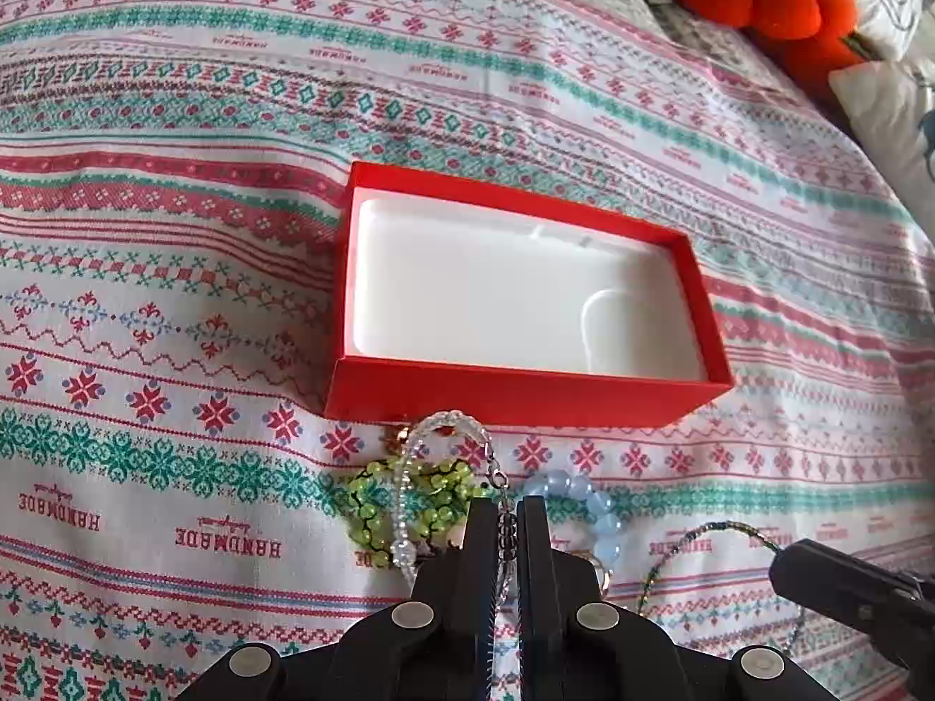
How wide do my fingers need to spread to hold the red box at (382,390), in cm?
roughly 10.9cm
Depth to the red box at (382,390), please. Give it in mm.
roughly 187mm
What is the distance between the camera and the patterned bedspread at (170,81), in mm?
roughly 212mm
